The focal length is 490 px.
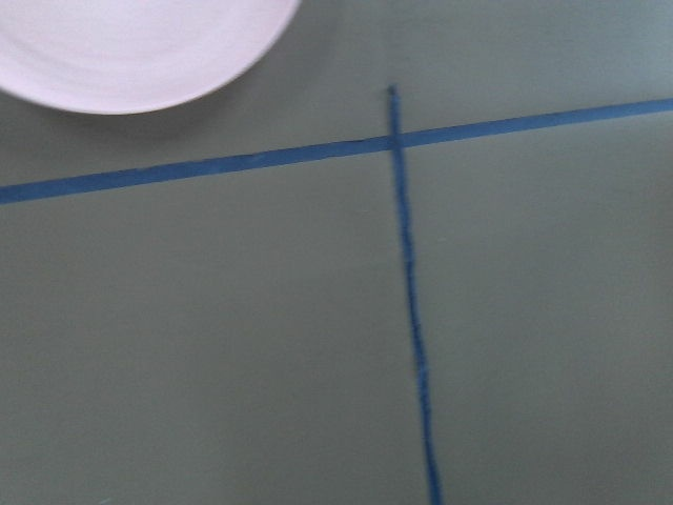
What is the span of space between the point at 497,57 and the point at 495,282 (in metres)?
0.169

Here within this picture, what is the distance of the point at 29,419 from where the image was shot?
11.50 inches

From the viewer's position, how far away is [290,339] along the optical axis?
13.07 inches

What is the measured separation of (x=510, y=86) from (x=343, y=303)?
20.6 cm

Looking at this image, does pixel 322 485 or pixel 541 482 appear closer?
pixel 322 485

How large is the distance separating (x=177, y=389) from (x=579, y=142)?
13.86 inches

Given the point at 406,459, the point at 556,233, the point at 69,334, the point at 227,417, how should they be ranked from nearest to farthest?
1. the point at 69,334
2. the point at 227,417
3. the point at 406,459
4. the point at 556,233

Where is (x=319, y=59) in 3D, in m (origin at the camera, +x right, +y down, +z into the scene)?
(-0.012, -0.131, 0.328)

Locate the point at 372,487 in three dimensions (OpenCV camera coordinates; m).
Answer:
(0.026, 0.168, 0.354)

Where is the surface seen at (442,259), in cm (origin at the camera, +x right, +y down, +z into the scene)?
(7.7, 0.3, 36.0)

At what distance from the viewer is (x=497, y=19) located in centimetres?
36.3

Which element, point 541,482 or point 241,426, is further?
point 541,482

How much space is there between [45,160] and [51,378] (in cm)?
13.0

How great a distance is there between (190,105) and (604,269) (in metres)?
0.342

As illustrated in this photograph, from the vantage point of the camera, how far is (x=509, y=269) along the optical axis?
1.235 feet

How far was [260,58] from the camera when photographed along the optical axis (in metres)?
0.317

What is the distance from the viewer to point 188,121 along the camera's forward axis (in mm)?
308

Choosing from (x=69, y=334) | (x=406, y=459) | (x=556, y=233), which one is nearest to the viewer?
(x=69, y=334)

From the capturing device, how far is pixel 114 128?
297 mm

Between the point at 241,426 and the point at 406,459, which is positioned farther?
the point at 406,459

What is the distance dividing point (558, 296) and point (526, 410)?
9.5cm

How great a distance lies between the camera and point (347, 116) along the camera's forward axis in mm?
335

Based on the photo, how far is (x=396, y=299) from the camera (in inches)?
13.85
